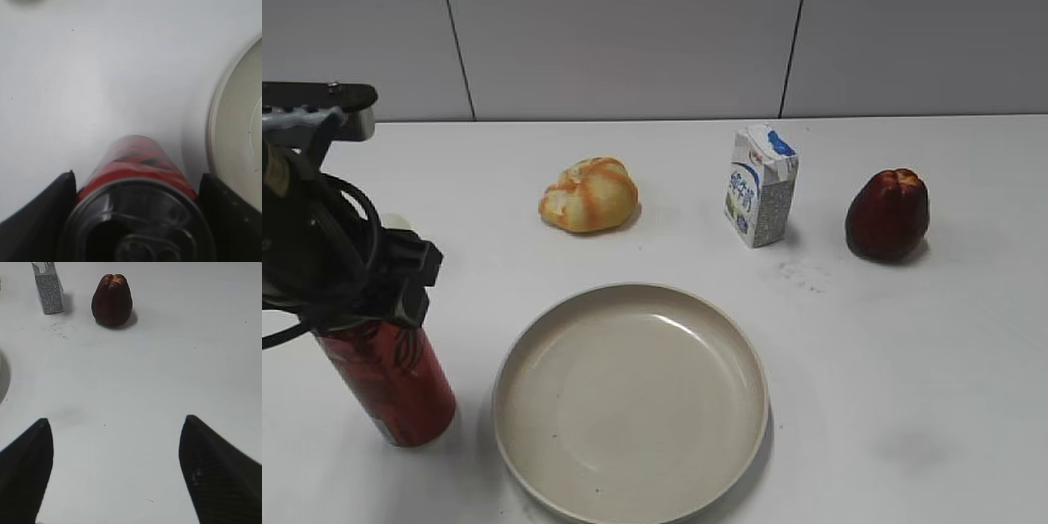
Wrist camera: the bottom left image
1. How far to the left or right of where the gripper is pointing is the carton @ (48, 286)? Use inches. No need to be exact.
left 5
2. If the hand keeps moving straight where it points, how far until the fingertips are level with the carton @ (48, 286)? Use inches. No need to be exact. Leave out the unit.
17
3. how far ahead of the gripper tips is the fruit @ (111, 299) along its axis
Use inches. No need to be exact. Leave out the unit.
15
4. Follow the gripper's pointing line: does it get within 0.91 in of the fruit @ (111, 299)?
Yes
